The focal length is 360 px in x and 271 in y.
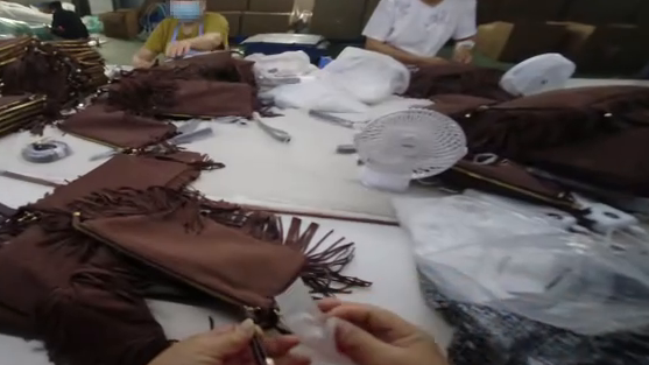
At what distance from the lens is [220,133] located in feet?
2.96

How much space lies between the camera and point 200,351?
1.037 ft

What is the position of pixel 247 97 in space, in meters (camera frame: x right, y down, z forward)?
(-0.221, -0.333, 1.044)

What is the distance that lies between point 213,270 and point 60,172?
0.48 m

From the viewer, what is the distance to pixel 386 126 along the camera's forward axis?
0.71 m

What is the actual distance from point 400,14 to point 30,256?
1.77 m

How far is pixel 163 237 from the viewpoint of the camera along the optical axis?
1.483ft

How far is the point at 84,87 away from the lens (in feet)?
3.29

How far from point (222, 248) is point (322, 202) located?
0.27 m

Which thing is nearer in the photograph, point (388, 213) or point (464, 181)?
point (388, 213)

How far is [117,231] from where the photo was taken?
434 millimetres

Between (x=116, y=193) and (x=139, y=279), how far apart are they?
0.22 metres

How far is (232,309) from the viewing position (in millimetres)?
443

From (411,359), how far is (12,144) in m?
0.95

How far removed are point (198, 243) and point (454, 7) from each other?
1754 mm

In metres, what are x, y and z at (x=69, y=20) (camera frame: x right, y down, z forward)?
(-4.202, -3.682, 4.986)

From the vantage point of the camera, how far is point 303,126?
1023 mm

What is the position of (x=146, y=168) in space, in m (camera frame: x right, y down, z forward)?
(-0.344, -0.035, 0.649)

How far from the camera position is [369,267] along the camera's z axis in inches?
22.24
